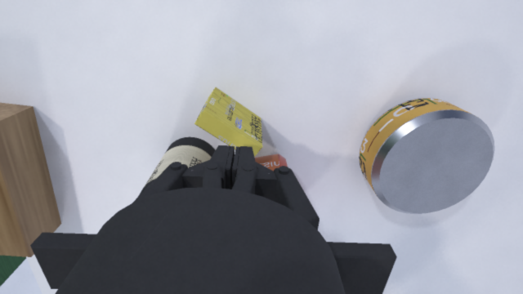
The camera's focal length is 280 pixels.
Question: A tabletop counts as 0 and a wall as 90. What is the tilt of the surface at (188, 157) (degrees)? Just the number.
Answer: 90

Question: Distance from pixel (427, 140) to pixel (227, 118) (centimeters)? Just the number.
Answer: 13.1

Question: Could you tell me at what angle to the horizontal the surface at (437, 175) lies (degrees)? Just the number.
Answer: 0

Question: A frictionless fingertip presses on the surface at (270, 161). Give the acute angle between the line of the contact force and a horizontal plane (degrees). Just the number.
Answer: 5

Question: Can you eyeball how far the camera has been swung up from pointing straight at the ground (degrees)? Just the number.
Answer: 27

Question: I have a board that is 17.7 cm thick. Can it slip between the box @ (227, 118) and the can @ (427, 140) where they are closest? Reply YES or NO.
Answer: NO

